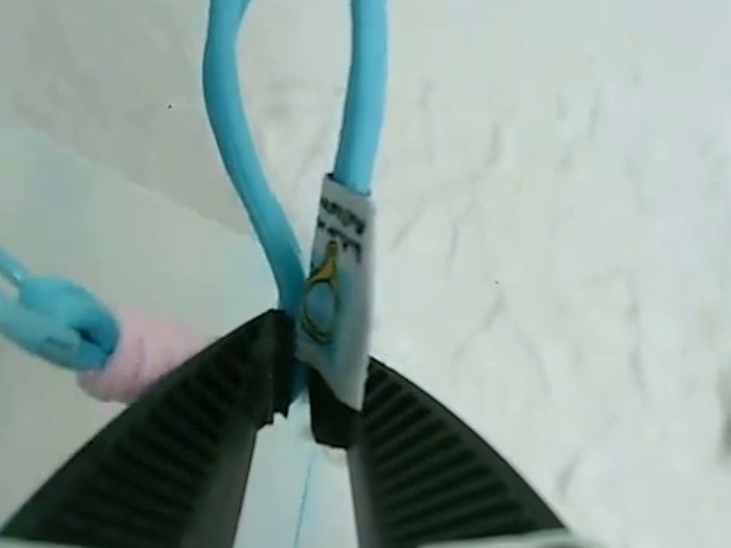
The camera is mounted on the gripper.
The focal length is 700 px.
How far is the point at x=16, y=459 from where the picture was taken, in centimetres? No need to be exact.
Roughly 29 centimetres
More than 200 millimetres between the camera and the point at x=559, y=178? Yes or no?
Yes
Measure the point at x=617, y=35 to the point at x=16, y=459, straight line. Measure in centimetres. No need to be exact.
Roughly 29 centimetres
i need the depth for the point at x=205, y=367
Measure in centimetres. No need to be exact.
Roughly 12 centimetres
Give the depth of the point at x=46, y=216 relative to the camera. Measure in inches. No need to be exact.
Roughly 11 inches
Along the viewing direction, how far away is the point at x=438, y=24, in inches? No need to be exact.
Roughly 10 inches
